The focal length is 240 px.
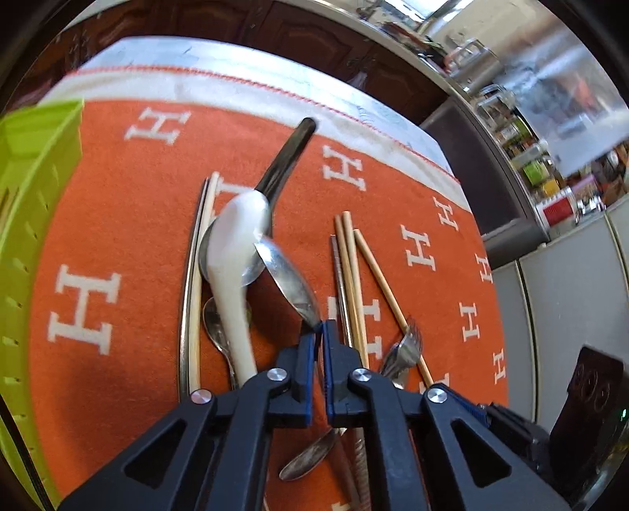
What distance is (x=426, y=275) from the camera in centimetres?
21.5

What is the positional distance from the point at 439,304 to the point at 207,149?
0.243 metres

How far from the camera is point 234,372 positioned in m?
0.110

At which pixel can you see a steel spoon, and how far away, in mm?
(289, 281), 109 mm

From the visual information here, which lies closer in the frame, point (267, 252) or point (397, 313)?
point (267, 252)

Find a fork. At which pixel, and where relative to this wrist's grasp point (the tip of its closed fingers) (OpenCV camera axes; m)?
(407, 346), offset (0.064, 0.019, 0.019)

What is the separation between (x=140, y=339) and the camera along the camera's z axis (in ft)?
0.312

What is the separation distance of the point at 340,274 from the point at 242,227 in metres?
0.078

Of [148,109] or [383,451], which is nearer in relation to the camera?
[383,451]

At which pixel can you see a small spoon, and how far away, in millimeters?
(214, 326), 113 millimeters

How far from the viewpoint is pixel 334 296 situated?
0.158 meters

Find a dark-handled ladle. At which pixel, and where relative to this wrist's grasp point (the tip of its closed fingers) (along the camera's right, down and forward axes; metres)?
(287, 161), offset (-0.016, -0.100, 0.009)

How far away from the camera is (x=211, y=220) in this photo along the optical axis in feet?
0.442

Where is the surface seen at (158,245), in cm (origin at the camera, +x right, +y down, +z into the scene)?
(-8.7, -1.2, 11.5)

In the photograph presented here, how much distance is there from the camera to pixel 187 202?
132 mm

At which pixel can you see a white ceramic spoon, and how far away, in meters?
(232,275), 0.108 meters

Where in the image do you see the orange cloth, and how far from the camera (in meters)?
[118,177], 0.112 meters

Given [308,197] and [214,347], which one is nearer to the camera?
[214,347]

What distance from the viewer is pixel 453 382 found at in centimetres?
18.6

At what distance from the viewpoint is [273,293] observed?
139mm

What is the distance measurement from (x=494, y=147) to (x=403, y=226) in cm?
63.9

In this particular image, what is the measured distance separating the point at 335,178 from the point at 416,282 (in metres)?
0.118

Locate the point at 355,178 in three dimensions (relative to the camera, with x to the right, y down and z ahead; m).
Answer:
(0.040, -0.084, 0.215)
